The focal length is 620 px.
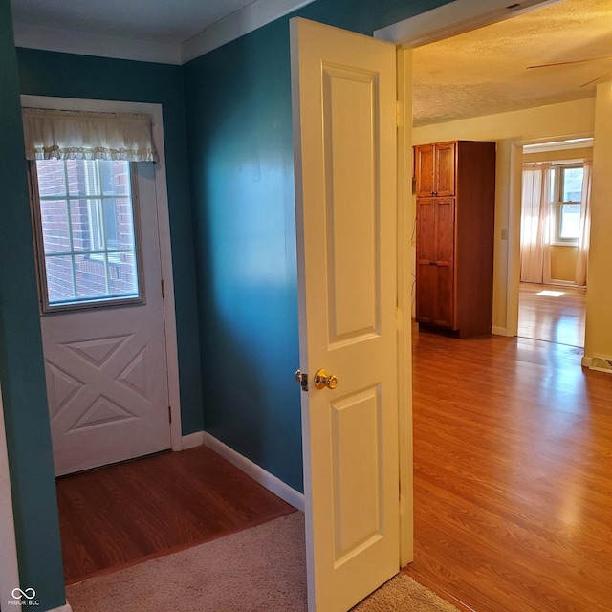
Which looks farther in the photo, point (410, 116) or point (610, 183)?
point (610, 183)

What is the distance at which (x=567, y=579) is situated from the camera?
2.53m

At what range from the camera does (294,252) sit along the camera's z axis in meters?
2.98

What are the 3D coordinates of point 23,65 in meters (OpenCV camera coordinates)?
(-1.50, -1.28, 3.30)

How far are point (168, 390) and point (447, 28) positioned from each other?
109 inches

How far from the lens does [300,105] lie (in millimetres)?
1932

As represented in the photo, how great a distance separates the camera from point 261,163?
3.15 m

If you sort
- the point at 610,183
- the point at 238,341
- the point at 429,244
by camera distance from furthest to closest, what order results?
the point at 429,244 → the point at 610,183 → the point at 238,341

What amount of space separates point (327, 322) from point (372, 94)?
817 mm

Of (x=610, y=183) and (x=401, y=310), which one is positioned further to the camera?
(x=610, y=183)

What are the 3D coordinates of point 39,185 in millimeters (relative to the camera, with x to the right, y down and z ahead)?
(-1452, -660, 3398)

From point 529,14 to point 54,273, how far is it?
287 centimetres

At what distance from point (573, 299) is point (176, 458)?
7.17 meters

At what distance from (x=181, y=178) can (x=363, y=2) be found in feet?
5.98

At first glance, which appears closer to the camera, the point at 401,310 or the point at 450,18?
the point at 450,18

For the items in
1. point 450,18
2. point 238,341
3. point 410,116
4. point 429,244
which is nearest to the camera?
point 450,18

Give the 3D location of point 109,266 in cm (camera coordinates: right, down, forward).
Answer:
(-117, -24, 370)

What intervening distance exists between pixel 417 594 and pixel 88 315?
2.37 m

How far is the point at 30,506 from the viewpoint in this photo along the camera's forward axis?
2.22m

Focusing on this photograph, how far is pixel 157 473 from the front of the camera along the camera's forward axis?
3693 mm

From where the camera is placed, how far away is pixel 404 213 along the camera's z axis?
7.90 feet

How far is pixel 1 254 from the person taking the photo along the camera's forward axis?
211cm

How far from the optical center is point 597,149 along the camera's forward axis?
17.7 feet
